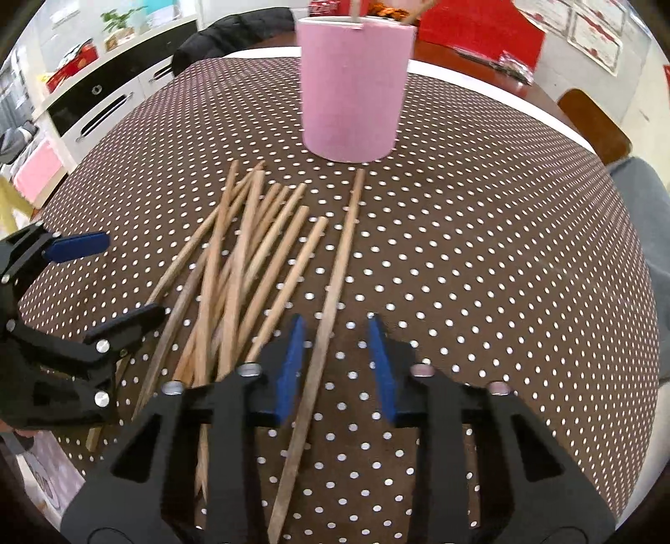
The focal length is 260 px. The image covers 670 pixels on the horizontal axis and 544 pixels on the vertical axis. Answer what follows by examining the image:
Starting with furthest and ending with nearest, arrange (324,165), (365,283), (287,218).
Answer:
(324,165)
(287,218)
(365,283)

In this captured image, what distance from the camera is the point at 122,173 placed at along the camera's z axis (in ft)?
0.649

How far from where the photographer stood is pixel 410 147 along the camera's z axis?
0.677 ft

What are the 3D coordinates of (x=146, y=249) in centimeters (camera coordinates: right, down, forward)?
(-13.7, -0.6, 15.0)

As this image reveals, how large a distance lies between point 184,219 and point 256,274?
79 millimetres

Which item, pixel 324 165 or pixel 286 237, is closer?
pixel 286 237

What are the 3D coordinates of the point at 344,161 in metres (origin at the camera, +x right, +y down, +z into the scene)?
(0.006, -0.075, 0.192)

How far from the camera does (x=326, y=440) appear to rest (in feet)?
0.322

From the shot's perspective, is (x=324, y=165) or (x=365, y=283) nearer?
(x=365, y=283)

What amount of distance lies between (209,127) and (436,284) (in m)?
0.262

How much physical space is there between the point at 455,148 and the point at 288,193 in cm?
16.1

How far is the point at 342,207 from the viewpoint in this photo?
169mm

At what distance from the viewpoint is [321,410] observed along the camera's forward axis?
0.106 metres

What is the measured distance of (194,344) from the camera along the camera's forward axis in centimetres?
11.7

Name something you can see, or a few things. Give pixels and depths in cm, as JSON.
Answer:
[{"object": "pink cup", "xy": [351, 87], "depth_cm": 13.9}]

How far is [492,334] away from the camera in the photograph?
12.4cm

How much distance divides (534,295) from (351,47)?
0.195 m

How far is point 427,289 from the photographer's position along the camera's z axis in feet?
0.460
